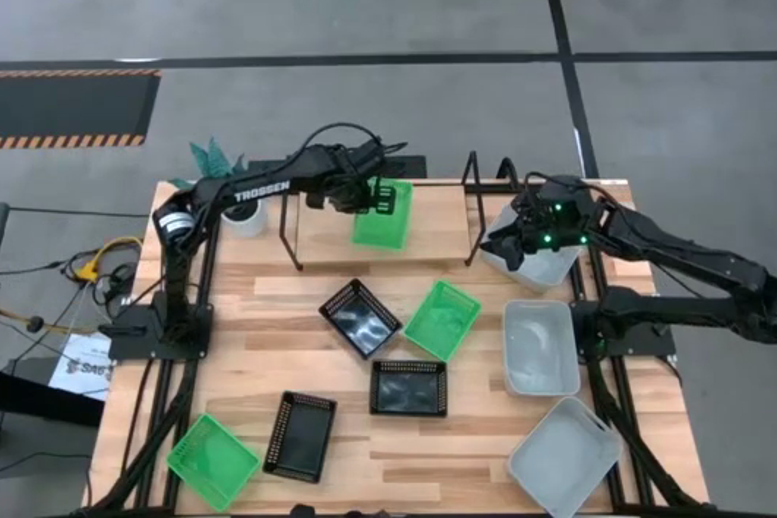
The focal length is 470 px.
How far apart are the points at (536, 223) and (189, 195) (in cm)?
58.1
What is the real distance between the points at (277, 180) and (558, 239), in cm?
48.4
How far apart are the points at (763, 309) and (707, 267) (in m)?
0.092
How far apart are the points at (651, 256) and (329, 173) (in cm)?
53.0
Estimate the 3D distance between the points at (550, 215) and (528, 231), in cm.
4.8
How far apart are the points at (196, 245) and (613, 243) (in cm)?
65.4
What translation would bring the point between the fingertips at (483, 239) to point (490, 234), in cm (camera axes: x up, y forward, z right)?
0.9, 1.3, 1.7
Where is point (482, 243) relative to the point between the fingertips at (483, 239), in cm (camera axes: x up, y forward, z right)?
-0.9, -3.1, -0.9
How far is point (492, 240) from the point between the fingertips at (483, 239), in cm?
5.5
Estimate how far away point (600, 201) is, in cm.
76.3
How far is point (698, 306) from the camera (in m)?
0.781
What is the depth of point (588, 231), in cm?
74.0
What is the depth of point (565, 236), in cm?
79.6
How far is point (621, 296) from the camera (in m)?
0.892
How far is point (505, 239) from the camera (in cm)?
79.7
